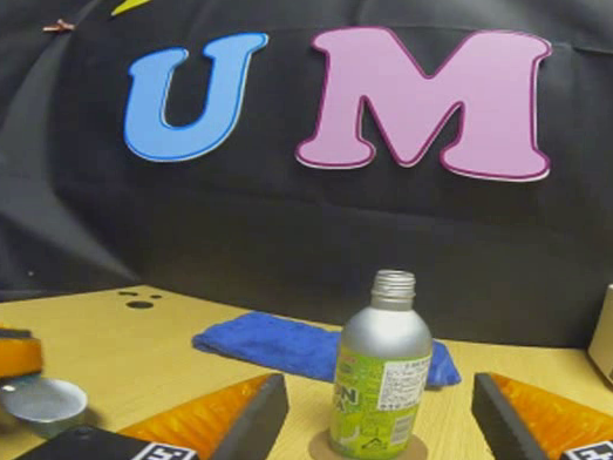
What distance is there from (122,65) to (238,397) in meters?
0.798

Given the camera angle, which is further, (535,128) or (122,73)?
(122,73)

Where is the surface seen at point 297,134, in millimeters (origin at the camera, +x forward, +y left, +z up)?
(566, 19, 169)

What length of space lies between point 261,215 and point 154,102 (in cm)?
32.9

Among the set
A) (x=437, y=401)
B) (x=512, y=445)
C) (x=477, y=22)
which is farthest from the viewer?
(x=477, y=22)

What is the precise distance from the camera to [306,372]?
40.8cm

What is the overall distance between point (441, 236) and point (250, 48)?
0.481 metres

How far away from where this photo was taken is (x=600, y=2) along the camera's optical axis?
13.66 inches

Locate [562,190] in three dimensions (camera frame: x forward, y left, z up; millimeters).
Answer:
(423, -349, 67)

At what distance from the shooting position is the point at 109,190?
67.7cm

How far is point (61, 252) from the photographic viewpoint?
0.661 metres

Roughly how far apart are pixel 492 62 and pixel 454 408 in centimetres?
51.7

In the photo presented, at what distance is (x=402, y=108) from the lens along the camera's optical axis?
494 millimetres

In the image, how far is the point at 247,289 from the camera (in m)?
0.662

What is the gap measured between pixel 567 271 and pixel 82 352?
2.355ft

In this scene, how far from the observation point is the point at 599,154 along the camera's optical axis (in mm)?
390

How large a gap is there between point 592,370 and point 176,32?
0.976 metres

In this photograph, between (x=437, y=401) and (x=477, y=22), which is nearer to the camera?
(x=437, y=401)

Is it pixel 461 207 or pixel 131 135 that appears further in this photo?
pixel 131 135

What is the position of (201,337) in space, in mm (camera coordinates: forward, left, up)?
(477, 150, -162)

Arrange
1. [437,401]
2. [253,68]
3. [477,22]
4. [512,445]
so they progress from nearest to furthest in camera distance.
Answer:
[512,445], [437,401], [477,22], [253,68]

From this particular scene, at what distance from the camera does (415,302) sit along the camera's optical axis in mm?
546

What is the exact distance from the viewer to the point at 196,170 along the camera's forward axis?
0.658m
